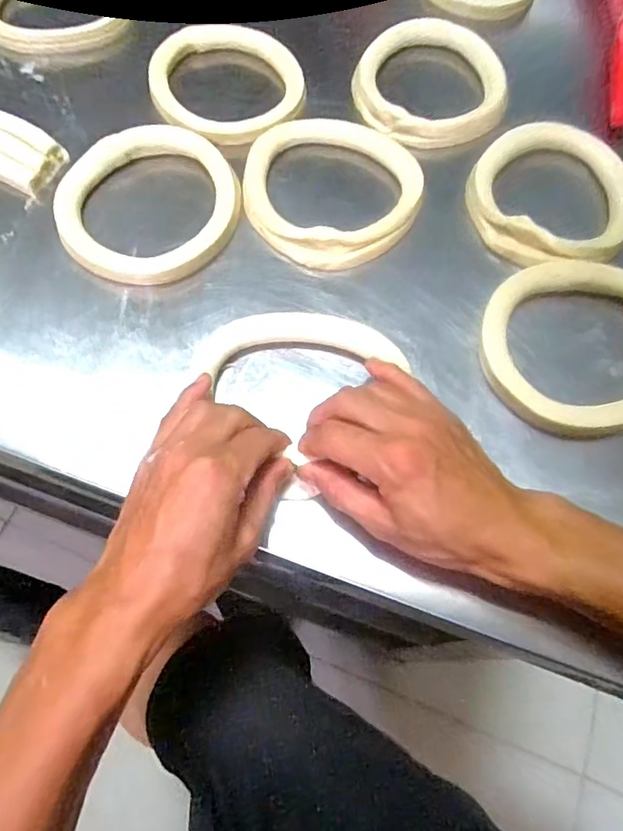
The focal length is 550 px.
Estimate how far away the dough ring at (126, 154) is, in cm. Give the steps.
Edges: (52, 206), (240, 204)
True span ≈ 15.6 cm
Span in the image = sqrt((240 - 52)^2 + (206 - 204)^2) = 188 px
Distance = focal length * true span / span in the image = 550 * 15.6 / 188 = 45.6 cm
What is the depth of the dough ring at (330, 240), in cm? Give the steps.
Edges: (242, 195), (423, 195)
True span ≈ 15.2 cm
Span in the image = 423 - 242 = 181 px
Distance = focal length * true span / span in the image = 550 * 15.2 / 181 = 46.2 cm
